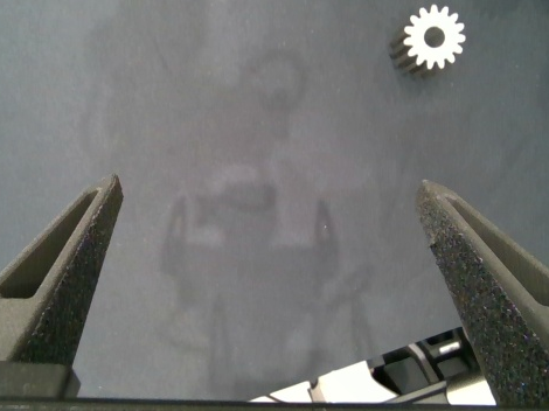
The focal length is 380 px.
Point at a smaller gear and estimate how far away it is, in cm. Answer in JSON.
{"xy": [425, 47], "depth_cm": 26.0}
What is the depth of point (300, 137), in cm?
28.8
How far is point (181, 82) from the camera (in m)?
0.284
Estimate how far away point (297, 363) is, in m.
0.300
